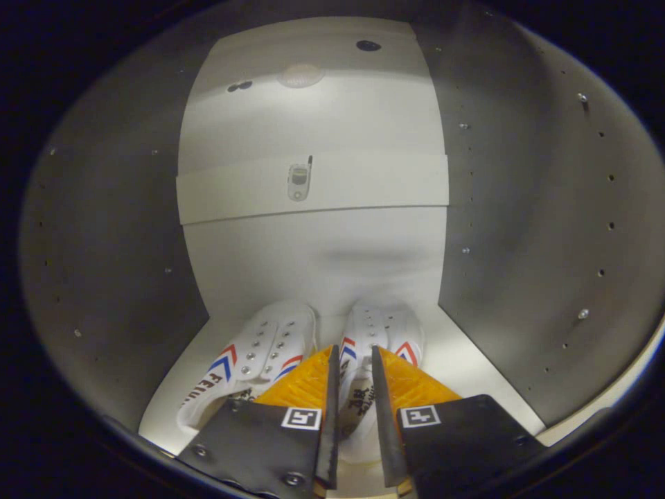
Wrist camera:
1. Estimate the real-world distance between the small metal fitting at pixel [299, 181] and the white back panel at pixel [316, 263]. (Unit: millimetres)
Around 113 mm.
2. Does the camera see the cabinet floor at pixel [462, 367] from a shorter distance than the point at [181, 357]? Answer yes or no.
Yes.
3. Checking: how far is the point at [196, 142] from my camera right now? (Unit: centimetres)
Around 22.1 cm.
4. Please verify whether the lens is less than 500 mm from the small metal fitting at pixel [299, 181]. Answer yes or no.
Yes.
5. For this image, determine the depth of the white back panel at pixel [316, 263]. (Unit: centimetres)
Around 27.3 cm.
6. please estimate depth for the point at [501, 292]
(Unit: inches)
The point at [501, 292] sits about 6.2 in away.
